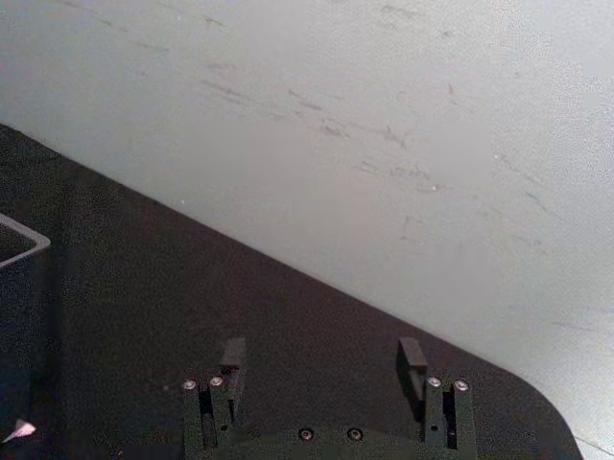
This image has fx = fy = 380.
The point at (167, 257) further away than the point at (114, 109)? Write 1 for yes and 0 for no.

0

is the point at (180, 272) nearer to camera compared to the point at (381, 410)
Write 1 for yes and 0 for no.

0

Which is more close to camera, the point at (599, 51) or the point at (64, 369)?

It looks like the point at (64, 369) is nearer.

If you stretched a string from the point at (599, 51) straight to the point at (381, 410), how long would it be?

My estimate is 13.6 inches.

Distance from camera to the point at (480, 164): does it exceed 30 inches? Write 1 for yes and 0 for no.

0

